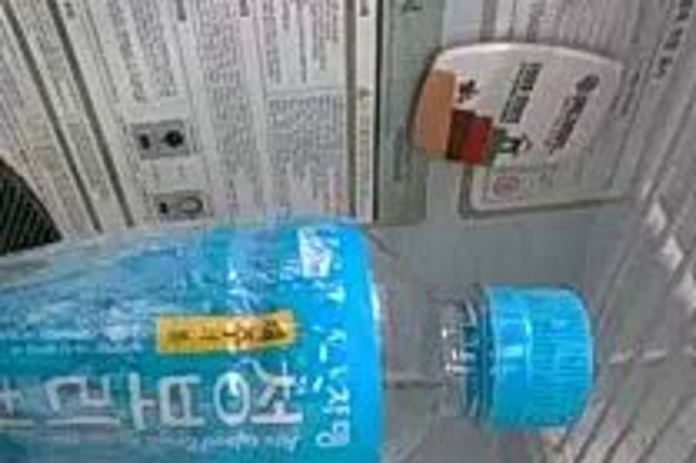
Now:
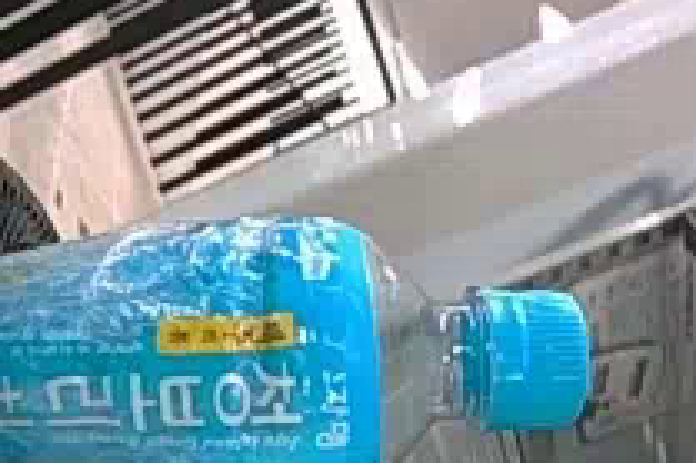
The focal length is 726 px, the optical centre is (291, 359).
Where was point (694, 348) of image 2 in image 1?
[667, 82]
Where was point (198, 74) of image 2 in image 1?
out of view
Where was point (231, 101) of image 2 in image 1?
out of view
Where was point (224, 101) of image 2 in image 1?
out of view
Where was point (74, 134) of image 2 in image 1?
out of view
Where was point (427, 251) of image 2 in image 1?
out of view
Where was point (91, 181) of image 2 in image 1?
out of view
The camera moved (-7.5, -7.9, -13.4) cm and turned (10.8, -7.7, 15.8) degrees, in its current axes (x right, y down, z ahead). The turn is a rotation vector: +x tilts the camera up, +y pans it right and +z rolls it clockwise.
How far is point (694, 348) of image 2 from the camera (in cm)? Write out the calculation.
Same point in image 1: (667, 82)
Lens distortion: small
Corrected for the turn = (667, 82) rotated by (-10.8, 7.7, -15.8) degrees = (694, 111)
Parallax in y = 111 - 348 = -237 px
Pixels from centre = 111 - 359 = -248 px
Depth = (focal length * move down - pixels from centre * move ahead) / parallax = (726 * (-7.9) - (-248) * (-13.4)) / (-237) = (-5735.4 - 3323.2) / (-237) = -9058.6 / (-237) = 38.2 cm
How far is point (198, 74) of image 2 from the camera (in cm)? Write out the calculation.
Same point in image 1: out of view, so can't triangulate
Depth ~ 402.3 cm
